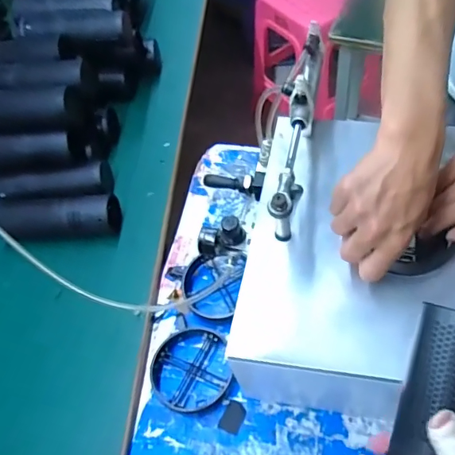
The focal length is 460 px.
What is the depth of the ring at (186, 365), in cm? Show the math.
Opposite edges: (191, 328), (191, 413)
True size ≈ 10.1 cm
Apparent size = 413 - 328 = 85 px
Distance from the camera = focal length * true size / apparent size = 460 * 10.1 / 85 = 54.7 cm
